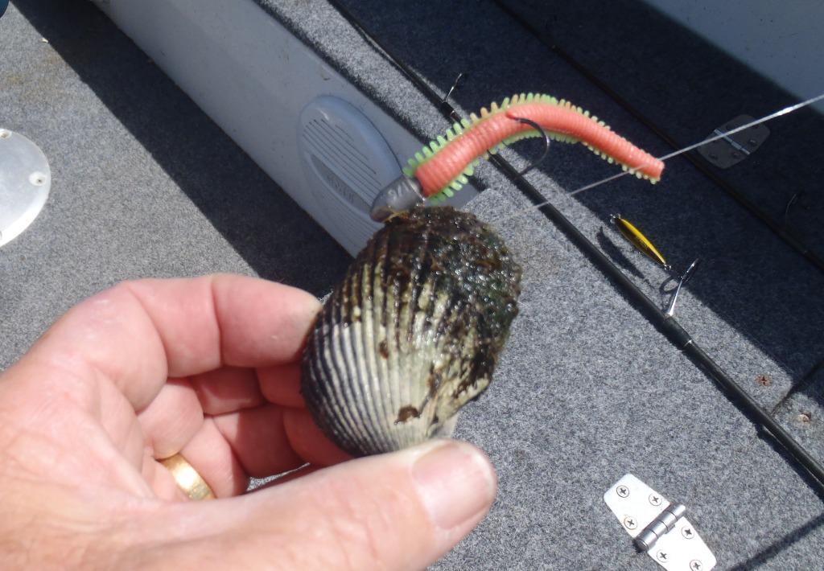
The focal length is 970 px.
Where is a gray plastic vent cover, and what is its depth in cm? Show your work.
Position in the image: (344, 166)
Edges: (329, 96), (362, 247)
Apparent size = sqrt((362 - 329)^2 + (247 - 96)^2) = 155 px
Physical size ≈ 10.8 cm
Depth = focal length * physical size / apparent size = 970 * 10.8 / 155 = 67.6 cm
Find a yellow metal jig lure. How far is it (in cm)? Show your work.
Position in the image: (640, 240)
Edges: (612, 215), (671, 269)
Apparent size = sqrt((671 - 612)^2 + (269 - 215)^2) = 80 px
Physical size ≈ 4.7 cm
Depth = focal length * physical size / apparent size = 970 * 4.7 / 80 = 57.0 cm
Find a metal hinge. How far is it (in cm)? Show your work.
Position in the image: (658, 526)
Edges: (613, 484), (709, 570)
Apparent size = sqrt((709 - 613)^2 + (570 - 484)^2) = 129 px
Physical size ≈ 6.6 cm
Depth = focal length * physical size / apparent size = 970 * 6.6 / 129 = 49.6 cm
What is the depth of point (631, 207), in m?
0.60
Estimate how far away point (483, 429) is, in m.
0.53
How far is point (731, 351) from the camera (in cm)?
54.8
